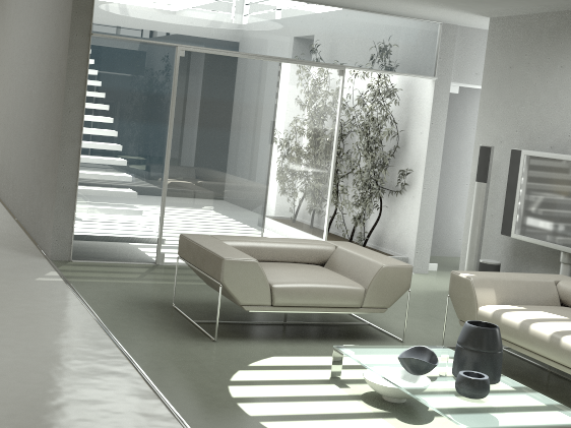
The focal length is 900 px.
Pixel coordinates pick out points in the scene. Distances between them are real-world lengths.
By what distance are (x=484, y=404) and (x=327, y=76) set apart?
5035 mm

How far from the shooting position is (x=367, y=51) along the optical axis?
9.27m

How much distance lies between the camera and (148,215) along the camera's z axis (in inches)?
338

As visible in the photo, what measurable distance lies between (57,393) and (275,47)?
199 inches

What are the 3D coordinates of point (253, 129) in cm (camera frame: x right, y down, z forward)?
(-32, -83, 885)

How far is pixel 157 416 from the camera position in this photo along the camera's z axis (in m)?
4.51

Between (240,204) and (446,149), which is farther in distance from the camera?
(446,149)

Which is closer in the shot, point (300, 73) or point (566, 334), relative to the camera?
point (566, 334)

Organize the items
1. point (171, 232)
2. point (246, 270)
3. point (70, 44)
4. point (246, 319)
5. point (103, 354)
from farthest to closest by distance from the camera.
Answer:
point (171, 232) → point (70, 44) → point (246, 319) → point (246, 270) → point (103, 354)

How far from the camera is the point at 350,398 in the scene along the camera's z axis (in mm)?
5185

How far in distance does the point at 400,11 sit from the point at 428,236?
2458 mm

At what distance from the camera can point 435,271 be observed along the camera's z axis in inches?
399

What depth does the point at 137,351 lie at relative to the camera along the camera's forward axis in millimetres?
5623

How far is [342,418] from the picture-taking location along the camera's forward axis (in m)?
4.82

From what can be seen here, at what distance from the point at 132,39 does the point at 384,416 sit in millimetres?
4681

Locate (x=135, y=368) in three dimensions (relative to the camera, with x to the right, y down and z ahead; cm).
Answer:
(-87, 90, 525)

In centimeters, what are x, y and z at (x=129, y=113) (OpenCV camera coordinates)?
(-147, -94, 838)

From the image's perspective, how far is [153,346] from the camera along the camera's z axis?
5783 mm

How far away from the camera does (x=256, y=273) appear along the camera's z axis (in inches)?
240

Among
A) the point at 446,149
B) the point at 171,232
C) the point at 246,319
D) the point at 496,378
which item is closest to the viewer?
the point at 496,378

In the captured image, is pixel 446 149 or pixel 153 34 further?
pixel 446 149

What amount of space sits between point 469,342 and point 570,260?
2716 mm

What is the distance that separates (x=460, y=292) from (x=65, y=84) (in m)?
4.03
